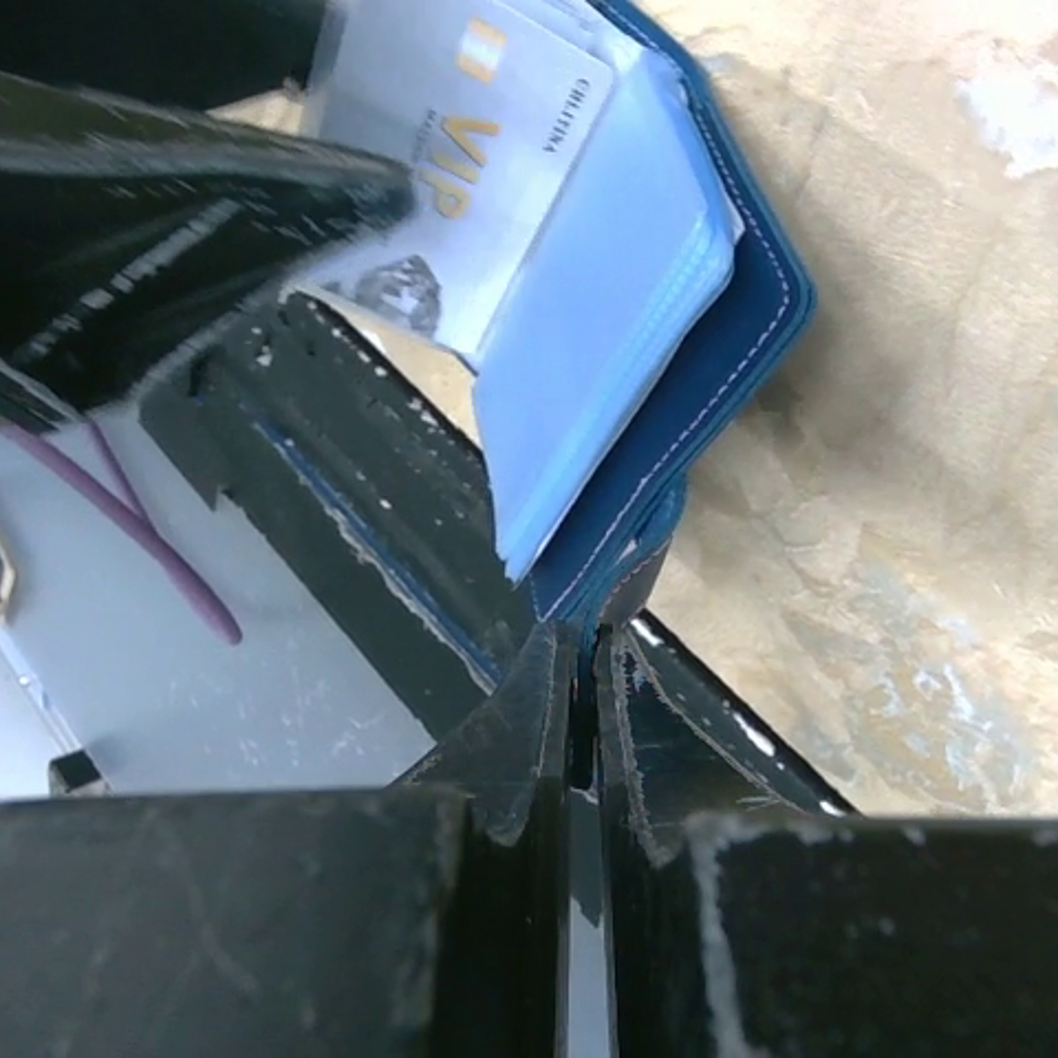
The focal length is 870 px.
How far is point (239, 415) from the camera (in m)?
0.33
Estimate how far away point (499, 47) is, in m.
0.18
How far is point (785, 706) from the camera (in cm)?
21.3
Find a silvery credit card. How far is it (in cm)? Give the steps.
Pixel: (461, 89)
Endpoints: (324, 108), (546, 213)
Size in pixels = sqrt((546 - 324)^2 + (213 - 108)^2) = 246 px
Actual size: about 5.3 cm
Distance = focal length * actual size / size in pixels = 870 * 5.3 / 246 = 18.7 cm
